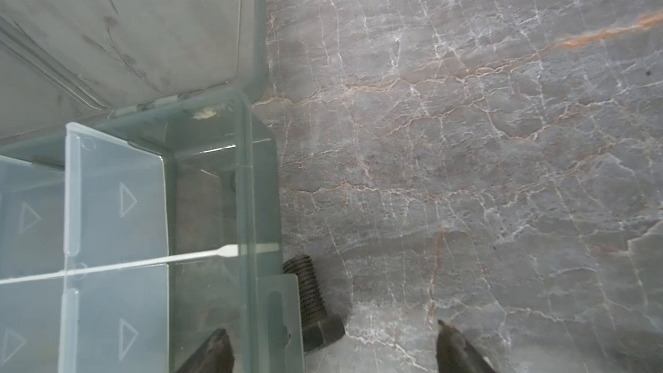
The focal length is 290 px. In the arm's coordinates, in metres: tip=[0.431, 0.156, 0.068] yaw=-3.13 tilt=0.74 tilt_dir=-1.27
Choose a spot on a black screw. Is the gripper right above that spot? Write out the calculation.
Black screw: at (300, 264)
Going straight down, the gripper lands at: (357, 314)
Error right in the picture ~ -0.028 m
Error up in the picture ~ 0.022 m
Picture right, in the arm's axes = (cos(yaw), sin(yaw)) = (cos(-3.13), sin(-3.13)) = (-1.000, -0.012)
Picture up, in the arm's axes = (-sin(yaw), cos(yaw)) = (0.012, -1.000)
Move = error right * picture right + error up * picture up = -0.028 * (-1.000, -0.012) + 0.022 * (0.012, -1.000) = (0.028, -0.022) m
New position = tip + move = (0.431, 0.156) + (0.028, -0.022) = (0.459, 0.134) m
Length of the move = sqrt(0.028**2 + (-0.022)**2) = 0.036 m
Lined up (within 0.02 m)? 0.036 >= 0.02, so no
